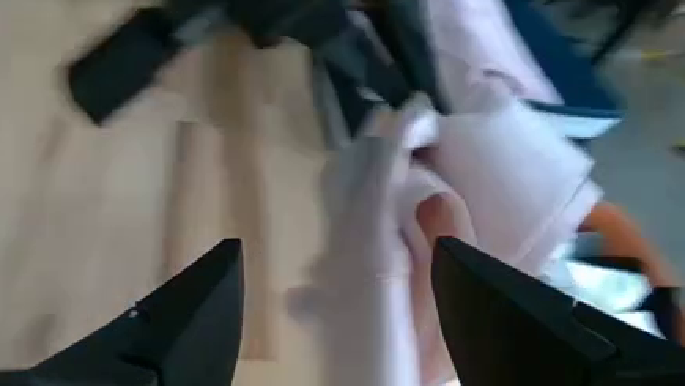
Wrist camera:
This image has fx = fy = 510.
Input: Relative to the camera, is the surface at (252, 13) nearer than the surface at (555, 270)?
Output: Yes.
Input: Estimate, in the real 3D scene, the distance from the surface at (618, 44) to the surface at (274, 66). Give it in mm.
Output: Close to 3304mm.
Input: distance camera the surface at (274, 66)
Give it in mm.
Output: The depth is 588mm.
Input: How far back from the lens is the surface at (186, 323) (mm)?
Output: About 67mm from the camera.
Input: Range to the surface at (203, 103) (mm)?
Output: Somewhere near 500mm.
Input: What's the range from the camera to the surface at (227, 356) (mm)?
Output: Roughly 87mm.
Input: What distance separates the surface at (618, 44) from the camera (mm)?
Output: The depth is 3261mm.
